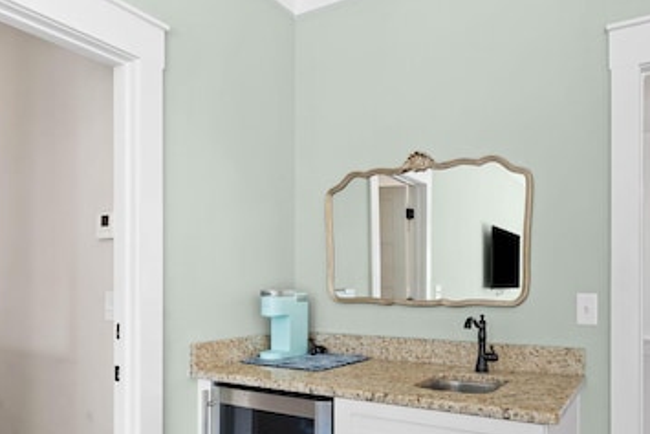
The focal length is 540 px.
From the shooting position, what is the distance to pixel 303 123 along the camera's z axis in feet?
9.32

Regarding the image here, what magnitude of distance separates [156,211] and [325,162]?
0.94 metres

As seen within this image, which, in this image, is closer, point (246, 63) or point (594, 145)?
point (594, 145)

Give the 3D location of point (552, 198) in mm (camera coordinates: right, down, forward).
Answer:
(892, -71, 2060)

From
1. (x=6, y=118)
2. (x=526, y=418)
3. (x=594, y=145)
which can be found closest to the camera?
(x=526, y=418)

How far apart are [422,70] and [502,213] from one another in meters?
0.75

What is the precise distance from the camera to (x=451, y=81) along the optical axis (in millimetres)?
2386

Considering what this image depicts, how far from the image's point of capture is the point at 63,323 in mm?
2418

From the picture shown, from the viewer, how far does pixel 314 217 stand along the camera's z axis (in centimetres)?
276

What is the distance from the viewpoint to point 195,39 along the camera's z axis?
2.36 meters

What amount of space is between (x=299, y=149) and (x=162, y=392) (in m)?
1.37

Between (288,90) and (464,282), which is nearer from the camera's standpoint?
(464,282)

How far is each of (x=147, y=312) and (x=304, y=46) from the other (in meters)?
1.57

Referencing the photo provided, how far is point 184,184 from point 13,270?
3.50 feet

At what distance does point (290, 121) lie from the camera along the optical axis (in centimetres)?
283

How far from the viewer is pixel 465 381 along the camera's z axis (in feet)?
6.57

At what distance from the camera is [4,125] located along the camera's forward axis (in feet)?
9.27

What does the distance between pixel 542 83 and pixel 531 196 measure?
45 centimetres

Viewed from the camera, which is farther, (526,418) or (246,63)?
(246,63)

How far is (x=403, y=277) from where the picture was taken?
244cm

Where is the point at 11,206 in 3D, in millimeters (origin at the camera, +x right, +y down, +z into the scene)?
(-1426, -30, 2745)

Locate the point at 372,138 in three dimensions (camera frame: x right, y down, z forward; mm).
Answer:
(236, -359, 2606)

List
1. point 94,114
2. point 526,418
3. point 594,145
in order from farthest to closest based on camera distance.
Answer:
1. point 94,114
2. point 594,145
3. point 526,418
